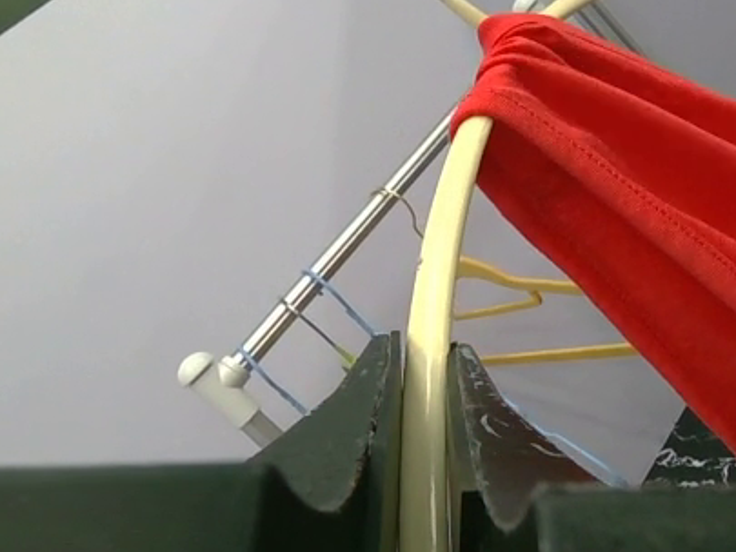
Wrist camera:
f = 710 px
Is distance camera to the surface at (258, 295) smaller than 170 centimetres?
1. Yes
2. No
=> 1.
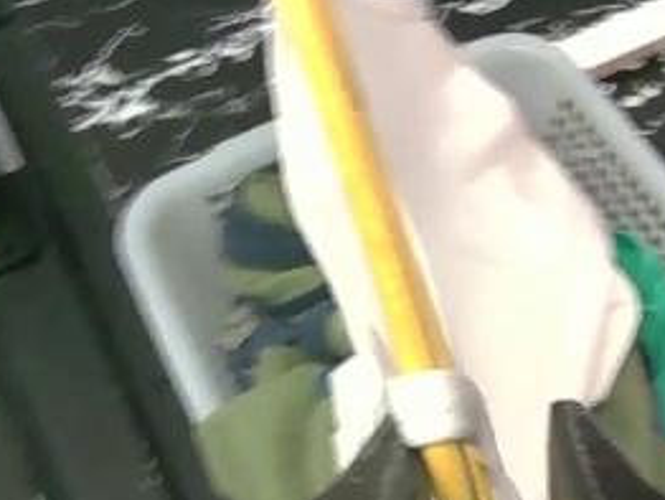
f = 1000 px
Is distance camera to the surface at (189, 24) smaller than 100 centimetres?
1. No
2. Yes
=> 2.
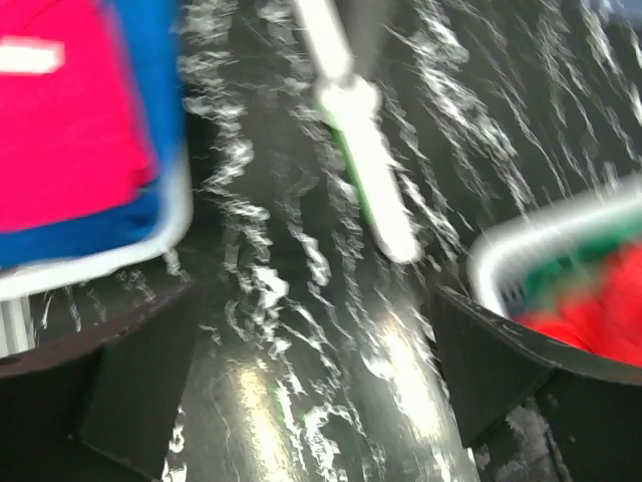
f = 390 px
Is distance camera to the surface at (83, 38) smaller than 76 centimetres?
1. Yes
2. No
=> 1.
